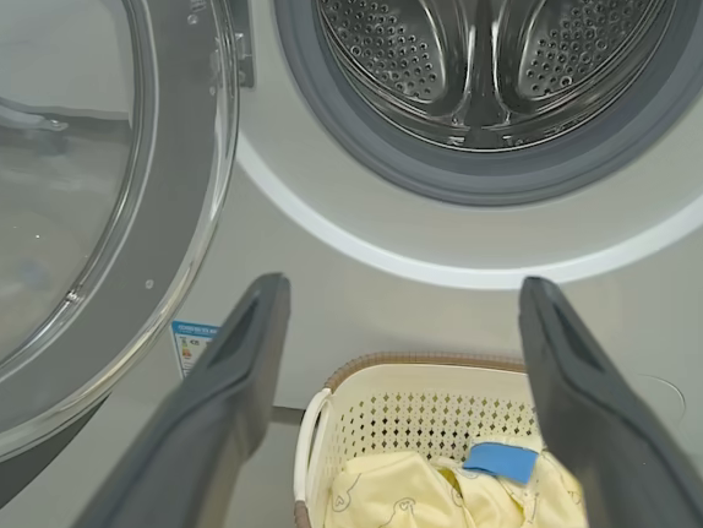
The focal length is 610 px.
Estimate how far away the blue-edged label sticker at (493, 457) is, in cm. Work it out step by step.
Physical size ≈ 6.0 cm
Opposite edges: (469, 451), (533, 468)
Size in pixels = √((533 - 469)² + (468 - 451)²) = 66 px
Depth = focal length · physical size / size in pixels = 610 · 6.0 / 66 = 55.5 cm
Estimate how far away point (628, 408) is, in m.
0.07
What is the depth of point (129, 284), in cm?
33.3
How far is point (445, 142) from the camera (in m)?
0.52
